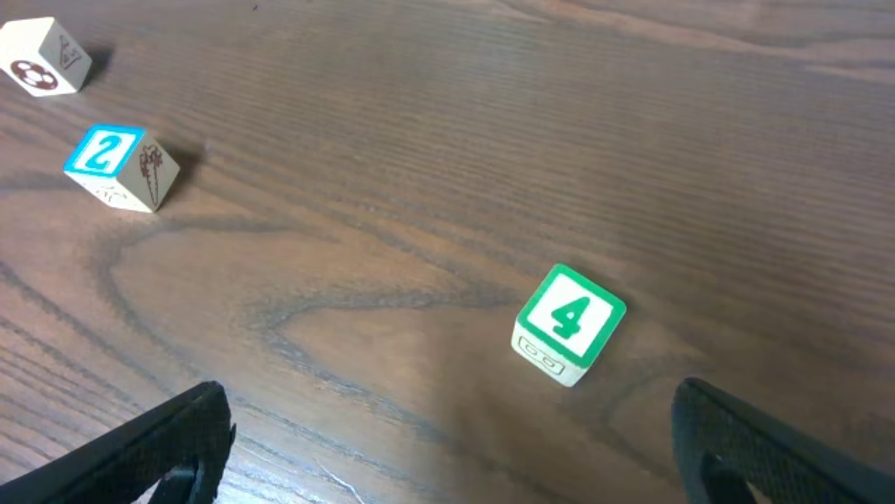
If every pixel's x is replaced by image width minus x, does the cube at (45, 60) then sit to the left or right of the block at (569, 315)?
Answer: Right.
Measured horizontally, which is nearer the left border of the photo: the cube at (45, 60) or the block at (569, 315)?
Answer: The cube.
In a nearest-first ordering of the cube at (45, 60) and the block at (569, 315) by distance from the camera, would placing the block at (569, 315) first be wrong or correct?
Answer: Correct.
